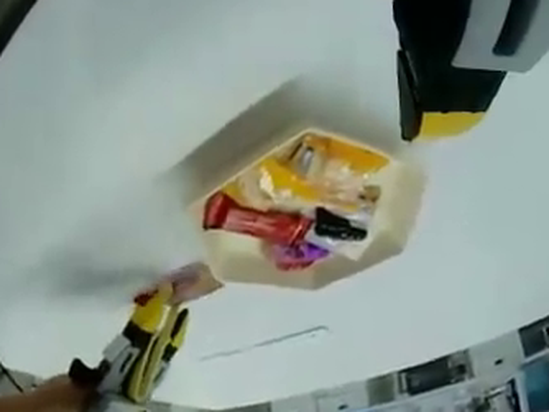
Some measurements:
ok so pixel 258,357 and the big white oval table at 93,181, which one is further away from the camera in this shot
pixel 258,357
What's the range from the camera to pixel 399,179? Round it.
around 30 cm
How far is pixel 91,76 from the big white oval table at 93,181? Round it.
around 10 cm
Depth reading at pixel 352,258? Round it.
around 36 cm
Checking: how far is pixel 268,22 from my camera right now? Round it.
around 19 cm
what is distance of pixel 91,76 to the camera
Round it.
around 20 cm
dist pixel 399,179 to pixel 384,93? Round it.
around 9 cm
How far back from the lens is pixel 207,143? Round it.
around 26 cm
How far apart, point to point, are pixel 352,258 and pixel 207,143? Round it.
around 20 cm
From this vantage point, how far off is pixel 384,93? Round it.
around 24 cm
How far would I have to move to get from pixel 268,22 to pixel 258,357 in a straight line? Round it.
around 66 cm
